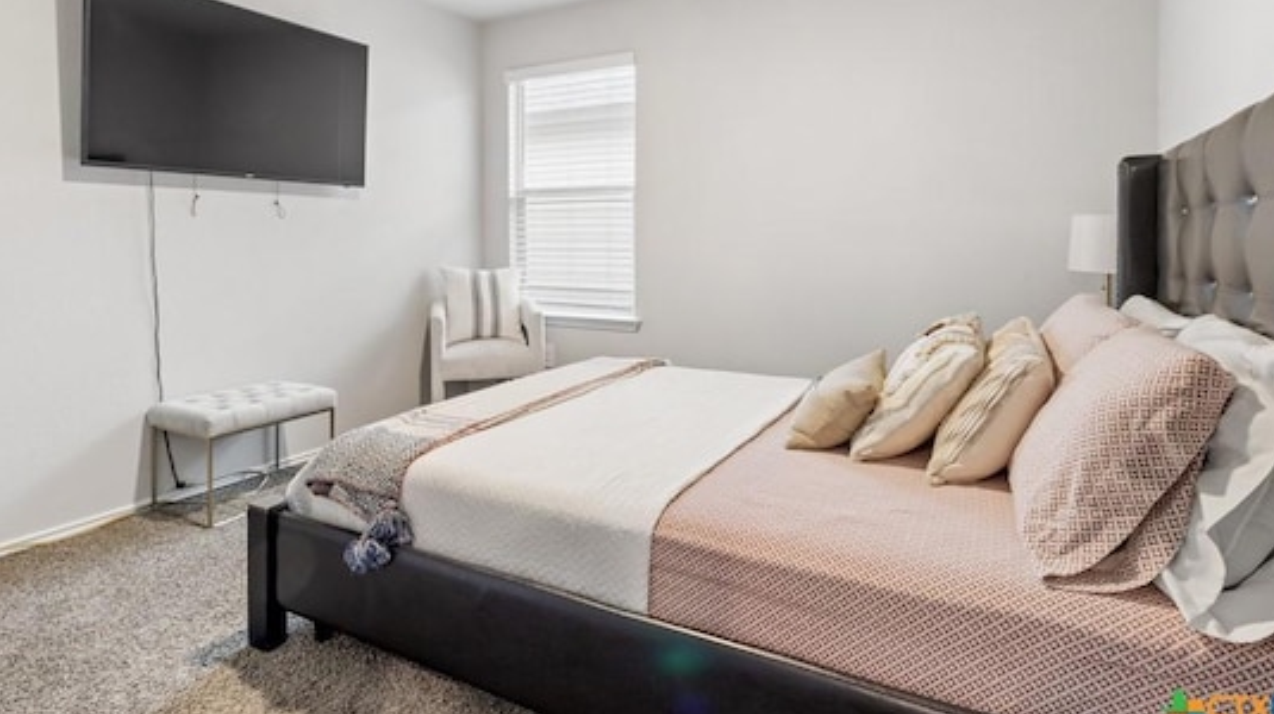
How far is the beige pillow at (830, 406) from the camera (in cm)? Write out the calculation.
Edges: (881, 349), (805, 450)
Actual size ≈ 32.8 cm
Size in pixels = √((881 - 805)² + (450 - 349)²) = 126 px
Focal length ≈ 720 px
Distance = focal length · actual size / size in pixels = 720 · 32.8 / 126 = 187.4 cm
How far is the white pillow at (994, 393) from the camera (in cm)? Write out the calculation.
Edges: (1028, 318), (933, 483)
Actual size ≈ 41.8 cm
Size in pixels = √((1028 - 933)² + (483 - 318)²) = 190 px
Distance = focal length · actual size / size in pixels = 720 · 41.8 / 190 = 158.4 cm
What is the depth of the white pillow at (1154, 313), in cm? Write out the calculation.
Edges: (1124, 300), (1183, 329)
Actual size ≈ 17.6 cm
Size in pixels = √((1183 - 1124)² + (329 - 300)²) = 66 px
Distance = focal length · actual size / size in pixels = 720 · 17.6 / 66 = 192.0 cm
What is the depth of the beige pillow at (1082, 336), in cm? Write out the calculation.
Edges: (1057, 376), (1134, 321)
Actual size ≈ 24.4 cm
Size in pixels = √((1134 - 1057)² + (376 - 321)²) = 95 px
Distance = focal length · actual size / size in pixels = 720 · 24.4 / 95 = 184.9 cm
